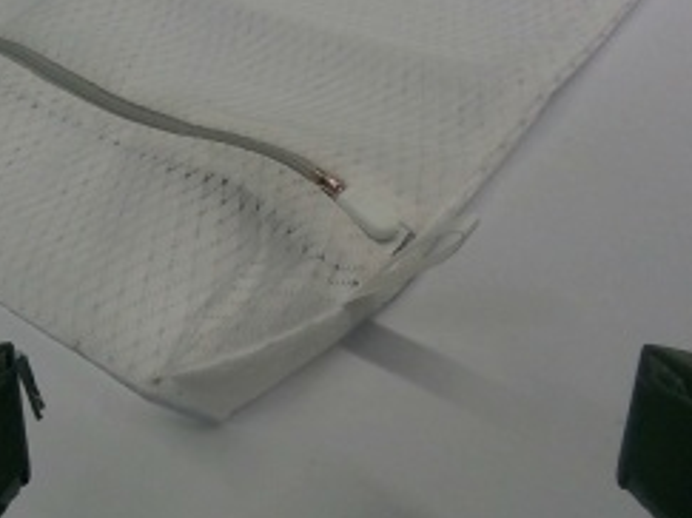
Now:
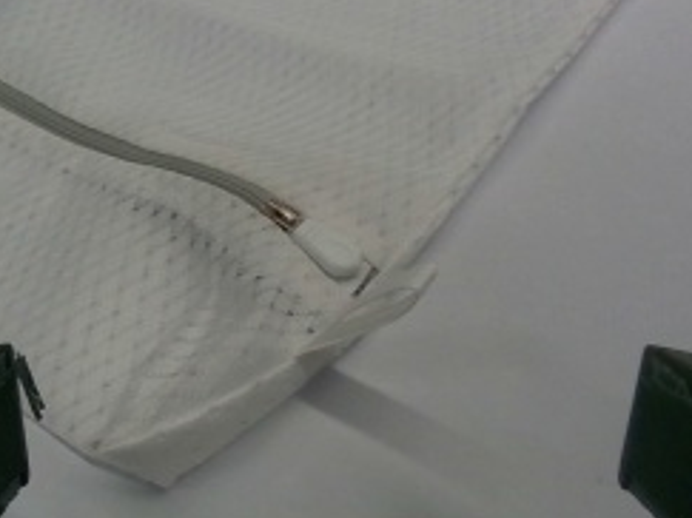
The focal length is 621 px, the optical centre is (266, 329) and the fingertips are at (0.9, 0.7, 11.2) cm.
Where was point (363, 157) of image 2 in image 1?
[398, 136]
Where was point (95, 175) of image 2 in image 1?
[146, 146]
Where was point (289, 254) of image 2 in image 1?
[334, 215]
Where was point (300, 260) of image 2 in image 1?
[344, 221]
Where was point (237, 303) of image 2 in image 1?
[288, 256]
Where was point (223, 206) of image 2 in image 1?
[272, 173]
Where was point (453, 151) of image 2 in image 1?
[482, 132]
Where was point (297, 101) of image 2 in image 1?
[335, 84]
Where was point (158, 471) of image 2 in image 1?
[215, 403]
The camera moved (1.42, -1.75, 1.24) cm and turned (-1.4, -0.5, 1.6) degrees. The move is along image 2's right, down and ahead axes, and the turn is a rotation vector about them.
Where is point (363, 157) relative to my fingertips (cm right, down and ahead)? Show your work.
Match in image 1: (398, 136)
Lens distortion: small
Corrected for the turn = (398, 136) rotated by (1.4, 0.5, -1.6) degrees = (399, 115)
Parallax in y = 115 - 157 = -42 px
Pixels from centre = 115 - 329 = -214 px
Depth = (focal length * move down - pixels from centre * move ahead) / parallax = (621 * (-1.75) - (-214) * 1.24) / (-42) = (-1086.75 - (-265.36)) / (-42) = -821.39 / (-42) = 19.6 cm
Right of the camera = (x - centre x) * depth / focal length = (363 - 266) * 19.6 / 621 = 3.1 cm
Down from the camera = (y - centre y) * depth / focal length = (157 - 329) * 19.6 / 621 = -5.4 cm
Offset = (right, down, depth) - fingertips = (3.1, -5.4, 19.6) - (0.9, 0.7, 11.2) = (2.2, -6.1, 8.4) cm
Between the fingers? no
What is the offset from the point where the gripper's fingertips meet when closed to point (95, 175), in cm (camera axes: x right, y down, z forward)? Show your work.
Match in image 1: (146, 146)
Lens distortion: small
Corrected for the turn = (146, 146) rotated by (1.4, 0.5, -1.6) degrees = (145, 133)
Parallax in x = 145 - 95 = 50 px
Pixels from centre = 145 - 266 = -121 px
Depth = (focal length * move right - pixels from centre * move ahead) / parallax = (621 * 1.42 - (-121) * 1.24) / 50 = (881.82 - (-150.04)) / 50 = 1031.86 / 50 = 20.6 cm
Right of the camera = (x - centre x) * depth / focal length = (95 - 266) * 20.6 / 621 = -5.7 cm
Down from the camera = (y - centre y) * depth / focal length = (175 - 329) * 20.6 / 621 = -5.1 cm
Offset = (right, down, depth) - fingertips = (-5.7, -5.1, 20.6) - (0.9, 0.7, 11.2) = (-6.6, -5.8, 9.4) cm
Between the fingers? no
